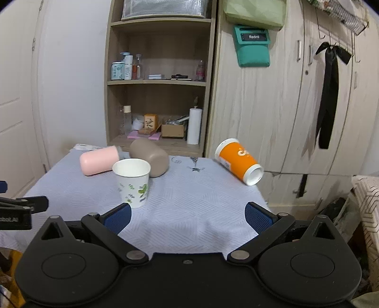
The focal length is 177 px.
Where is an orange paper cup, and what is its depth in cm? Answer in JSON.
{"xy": [239, 160], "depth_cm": 44.8}
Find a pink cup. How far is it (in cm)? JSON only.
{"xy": [99, 159], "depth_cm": 40.3}
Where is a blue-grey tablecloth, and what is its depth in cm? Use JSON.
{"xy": [196, 201], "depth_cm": 37.1}
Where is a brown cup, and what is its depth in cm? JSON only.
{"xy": [150, 156], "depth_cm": 40.4}
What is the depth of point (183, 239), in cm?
27.5
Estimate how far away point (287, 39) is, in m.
0.51
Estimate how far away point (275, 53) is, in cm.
55.0
